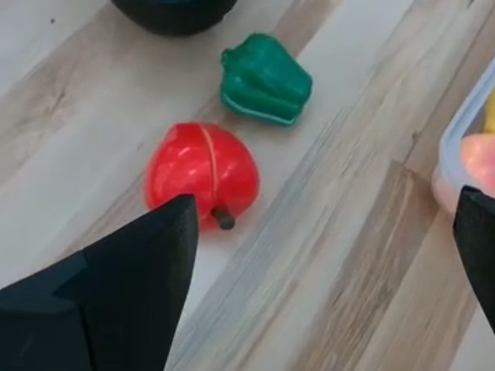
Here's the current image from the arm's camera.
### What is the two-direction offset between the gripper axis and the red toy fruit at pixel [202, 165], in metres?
Move 0.050m to the left and 0.035m down.

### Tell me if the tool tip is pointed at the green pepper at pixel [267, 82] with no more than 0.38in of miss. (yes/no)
no

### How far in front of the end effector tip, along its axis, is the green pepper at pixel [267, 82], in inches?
Roughly 6.1in ahead of the tips.

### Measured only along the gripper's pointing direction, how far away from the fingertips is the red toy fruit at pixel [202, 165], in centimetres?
Still 10.6cm.

